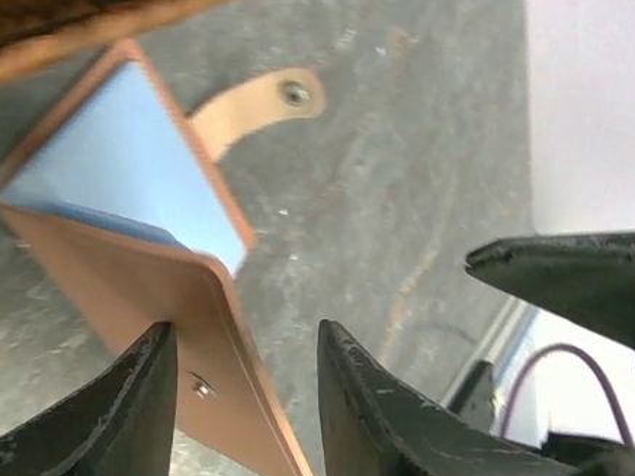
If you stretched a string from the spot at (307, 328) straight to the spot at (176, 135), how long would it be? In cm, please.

It comes to 13 centimetres.

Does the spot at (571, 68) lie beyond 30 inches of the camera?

No.

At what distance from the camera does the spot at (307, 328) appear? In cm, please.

Around 32 centimetres.

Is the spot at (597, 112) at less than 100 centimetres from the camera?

Yes.

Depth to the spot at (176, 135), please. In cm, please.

Somewhere near 22 centimetres.

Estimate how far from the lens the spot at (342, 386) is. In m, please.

About 0.10 metres from the camera.

